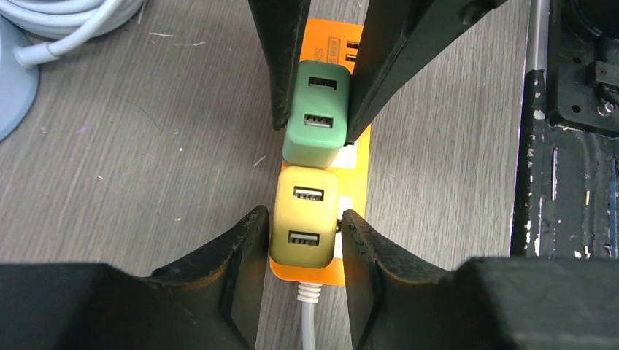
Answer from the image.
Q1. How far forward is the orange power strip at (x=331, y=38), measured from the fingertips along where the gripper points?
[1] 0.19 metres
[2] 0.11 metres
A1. 2

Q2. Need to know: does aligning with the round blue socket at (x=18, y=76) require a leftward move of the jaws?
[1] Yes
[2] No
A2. 1

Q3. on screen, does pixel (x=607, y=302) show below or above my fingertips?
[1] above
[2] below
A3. 2

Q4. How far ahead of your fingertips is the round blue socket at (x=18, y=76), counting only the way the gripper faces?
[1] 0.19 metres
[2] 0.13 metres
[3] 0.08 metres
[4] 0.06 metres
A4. 3

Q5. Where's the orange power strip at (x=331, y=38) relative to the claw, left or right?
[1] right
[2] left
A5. 1

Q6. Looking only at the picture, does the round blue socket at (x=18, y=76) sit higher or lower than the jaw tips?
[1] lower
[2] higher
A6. 2

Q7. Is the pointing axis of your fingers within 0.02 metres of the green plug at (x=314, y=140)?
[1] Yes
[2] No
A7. 2

